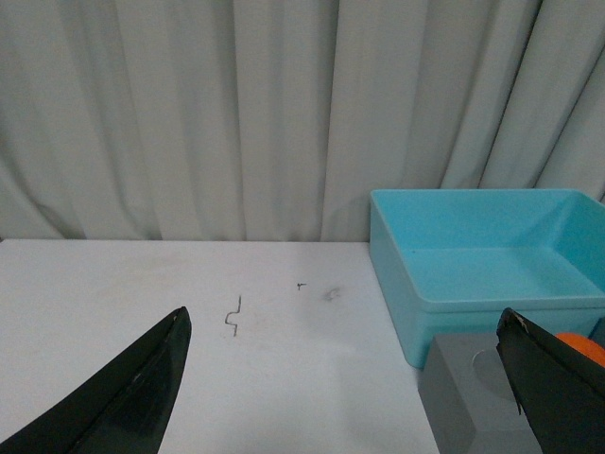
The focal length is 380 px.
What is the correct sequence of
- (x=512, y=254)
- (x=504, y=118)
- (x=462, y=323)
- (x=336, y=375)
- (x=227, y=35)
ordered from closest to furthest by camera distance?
1. (x=462, y=323)
2. (x=336, y=375)
3. (x=227, y=35)
4. (x=504, y=118)
5. (x=512, y=254)

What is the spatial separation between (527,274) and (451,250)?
0.352 feet

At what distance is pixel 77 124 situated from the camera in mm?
471

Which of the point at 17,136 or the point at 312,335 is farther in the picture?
the point at 17,136

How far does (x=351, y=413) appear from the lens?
13.94 inches

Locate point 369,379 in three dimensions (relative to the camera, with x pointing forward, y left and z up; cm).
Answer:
(38.5, -6.9, -15.1)

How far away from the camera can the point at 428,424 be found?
34.5cm

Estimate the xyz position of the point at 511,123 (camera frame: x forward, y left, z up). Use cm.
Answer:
(48.7, -27.3, 14.2)

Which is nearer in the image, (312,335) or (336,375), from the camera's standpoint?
(336,375)

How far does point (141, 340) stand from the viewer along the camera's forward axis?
0.275 ft

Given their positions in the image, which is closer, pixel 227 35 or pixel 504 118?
pixel 227 35

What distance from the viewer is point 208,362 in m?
0.402

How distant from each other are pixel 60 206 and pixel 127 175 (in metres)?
0.130

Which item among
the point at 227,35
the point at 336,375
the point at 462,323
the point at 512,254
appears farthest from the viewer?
the point at 512,254

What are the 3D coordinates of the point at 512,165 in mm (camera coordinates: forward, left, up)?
(525, -295, 94)

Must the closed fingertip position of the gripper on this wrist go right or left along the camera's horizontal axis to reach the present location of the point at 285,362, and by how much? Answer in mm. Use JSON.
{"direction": "left", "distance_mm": 27}

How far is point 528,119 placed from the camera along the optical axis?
484 mm

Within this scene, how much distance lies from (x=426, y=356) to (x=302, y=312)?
0.155 metres

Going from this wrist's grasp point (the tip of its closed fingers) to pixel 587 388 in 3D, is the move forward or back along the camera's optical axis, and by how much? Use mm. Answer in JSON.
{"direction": "back", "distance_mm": 30}

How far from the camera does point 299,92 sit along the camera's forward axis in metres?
0.463

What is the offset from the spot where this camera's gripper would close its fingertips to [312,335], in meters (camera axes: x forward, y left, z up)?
(0.334, -0.003, -0.097)

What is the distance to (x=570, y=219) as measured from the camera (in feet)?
1.813

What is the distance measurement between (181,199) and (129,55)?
0.195 m

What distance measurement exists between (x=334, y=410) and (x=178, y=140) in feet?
1.213

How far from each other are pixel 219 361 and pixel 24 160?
1.304 feet

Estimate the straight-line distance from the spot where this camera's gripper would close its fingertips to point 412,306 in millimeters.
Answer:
289

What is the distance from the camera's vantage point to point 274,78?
0.450m
